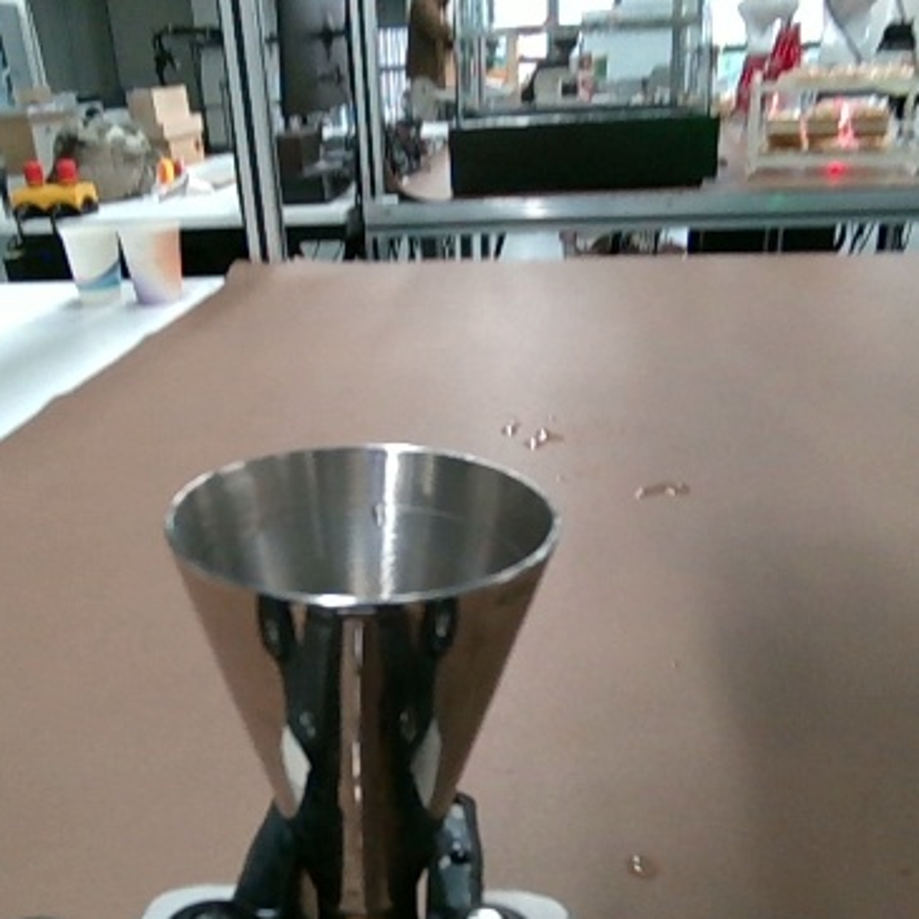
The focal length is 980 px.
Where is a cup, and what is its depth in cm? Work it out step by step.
Pixel: (154, 240)
Edges: (148, 222), (153, 302)
Size in pixels = sqrt((153 - 148)^2 + (302 - 222)^2) = 80 px
Physical size: about 9.0 cm
Depth = focal length * physical size / size in pixels = 980 * 9.0 / 80 = 110.2 cm
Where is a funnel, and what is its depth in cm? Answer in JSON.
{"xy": [366, 670], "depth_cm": 10.3}
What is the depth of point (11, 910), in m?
0.305
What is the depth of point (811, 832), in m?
0.319
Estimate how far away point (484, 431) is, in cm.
67.1
